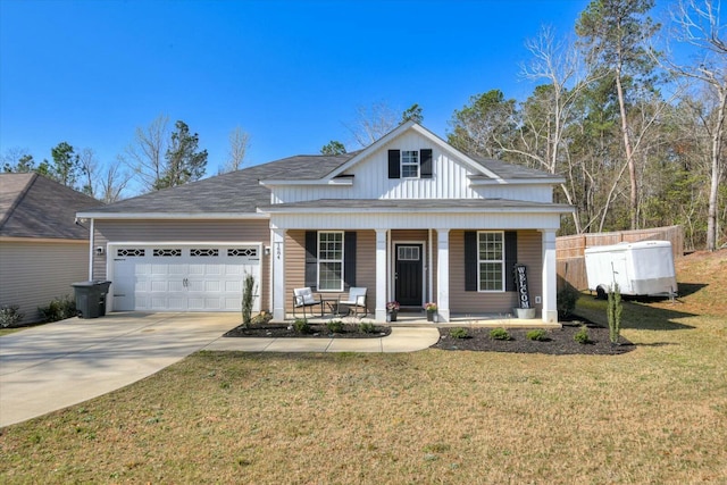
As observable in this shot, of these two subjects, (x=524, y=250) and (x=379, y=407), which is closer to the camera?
(x=379, y=407)

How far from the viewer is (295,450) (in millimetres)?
3828

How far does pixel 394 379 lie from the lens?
19.5 feet

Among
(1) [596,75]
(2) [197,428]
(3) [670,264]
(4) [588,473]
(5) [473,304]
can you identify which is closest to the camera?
(4) [588,473]

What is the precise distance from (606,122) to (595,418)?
2898 centimetres

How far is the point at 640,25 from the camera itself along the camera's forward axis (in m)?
22.7

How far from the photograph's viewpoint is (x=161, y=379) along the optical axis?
5.98m

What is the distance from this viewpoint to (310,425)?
4379 millimetres

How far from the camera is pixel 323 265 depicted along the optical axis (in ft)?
37.6

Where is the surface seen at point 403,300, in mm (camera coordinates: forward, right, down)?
(11852, 1249, 1794)

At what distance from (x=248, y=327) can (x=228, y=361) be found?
250 centimetres

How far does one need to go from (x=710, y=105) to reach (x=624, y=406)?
26.1 metres

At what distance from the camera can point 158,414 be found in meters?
4.71

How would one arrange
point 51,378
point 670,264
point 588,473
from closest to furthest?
point 588,473
point 51,378
point 670,264

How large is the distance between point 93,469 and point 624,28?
30.5 meters

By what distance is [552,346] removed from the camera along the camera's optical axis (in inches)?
313

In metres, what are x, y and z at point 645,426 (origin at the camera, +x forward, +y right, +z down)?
(4.34, 3.20, 2.09)

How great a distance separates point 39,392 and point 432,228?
8536 mm

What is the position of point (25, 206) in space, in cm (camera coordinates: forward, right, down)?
(1434, -1267, -136)

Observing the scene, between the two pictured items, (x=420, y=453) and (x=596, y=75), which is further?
(x=596, y=75)

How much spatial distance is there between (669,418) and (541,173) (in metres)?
8.62

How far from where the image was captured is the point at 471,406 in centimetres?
492

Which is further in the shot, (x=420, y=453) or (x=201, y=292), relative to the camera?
(x=201, y=292)
